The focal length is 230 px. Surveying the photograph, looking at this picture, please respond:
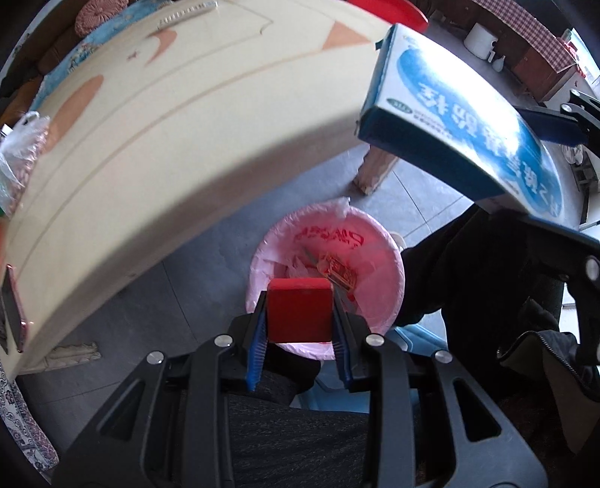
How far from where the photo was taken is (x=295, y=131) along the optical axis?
0.201m

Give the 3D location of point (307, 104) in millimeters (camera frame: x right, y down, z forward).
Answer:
(7, -141, 208)

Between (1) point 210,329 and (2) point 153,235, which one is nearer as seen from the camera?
(2) point 153,235

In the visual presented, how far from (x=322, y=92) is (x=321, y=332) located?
9.12 inches

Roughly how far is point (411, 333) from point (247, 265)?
18.83 inches

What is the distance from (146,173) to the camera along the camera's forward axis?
0.189 meters

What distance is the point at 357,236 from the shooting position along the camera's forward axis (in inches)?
17.65

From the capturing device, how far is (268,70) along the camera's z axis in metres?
0.221

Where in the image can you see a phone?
[13,312]

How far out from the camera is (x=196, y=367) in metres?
0.061

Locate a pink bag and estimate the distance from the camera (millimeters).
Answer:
(379, 300), 413 millimeters

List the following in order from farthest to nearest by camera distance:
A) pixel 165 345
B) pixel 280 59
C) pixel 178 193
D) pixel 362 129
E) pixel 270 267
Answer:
1. pixel 165 345
2. pixel 270 267
3. pixel 280 59
4. pixel 178 193
5. pixel 362 129

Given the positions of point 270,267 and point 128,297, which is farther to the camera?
point 128,297

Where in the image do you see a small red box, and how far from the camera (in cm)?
(300, 314), 10.2 cm

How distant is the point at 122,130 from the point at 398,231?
71.5 centimetres

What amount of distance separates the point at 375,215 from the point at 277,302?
2.077 feet

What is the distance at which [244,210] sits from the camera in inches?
26.63

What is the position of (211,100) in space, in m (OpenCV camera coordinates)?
(-0.099, -0.157, 0.209)

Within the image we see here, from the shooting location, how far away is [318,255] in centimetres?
56.1

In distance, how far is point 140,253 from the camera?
198 millimetres
